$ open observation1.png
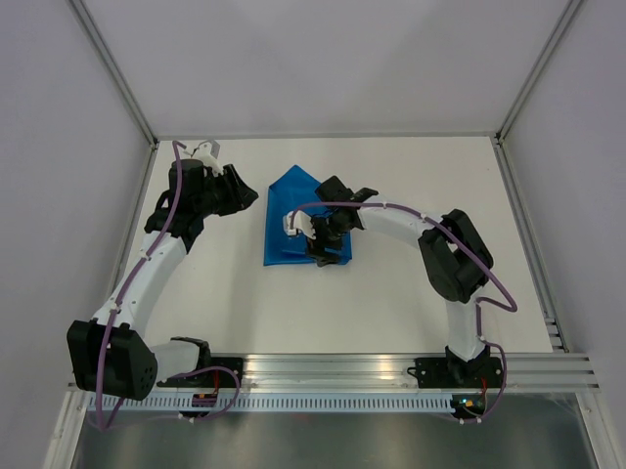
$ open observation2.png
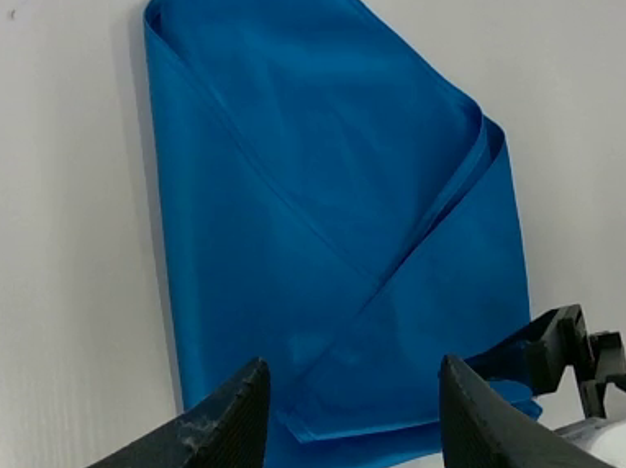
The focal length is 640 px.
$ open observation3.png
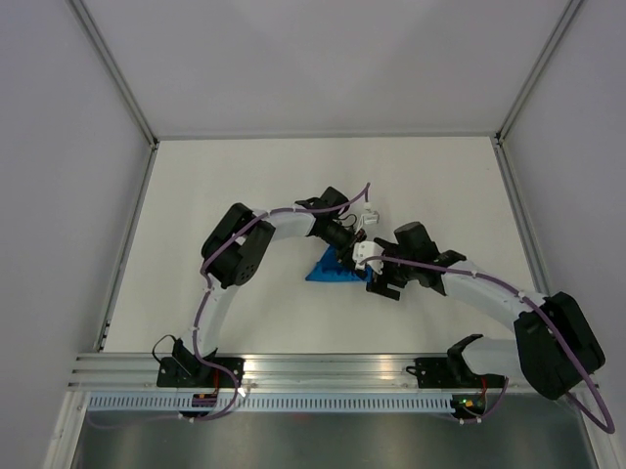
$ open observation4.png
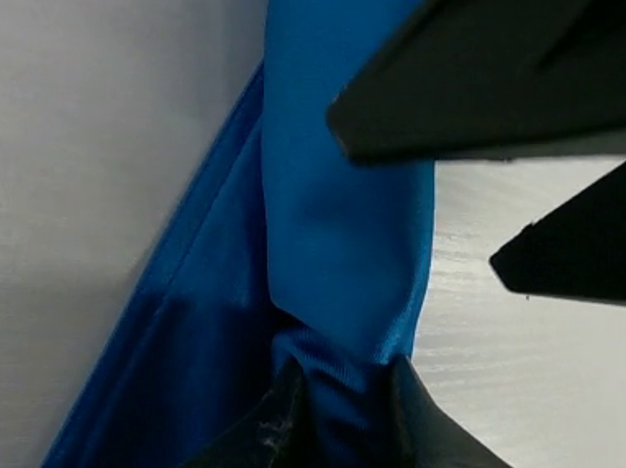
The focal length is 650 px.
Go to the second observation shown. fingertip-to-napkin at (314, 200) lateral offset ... left: 0.020 meters
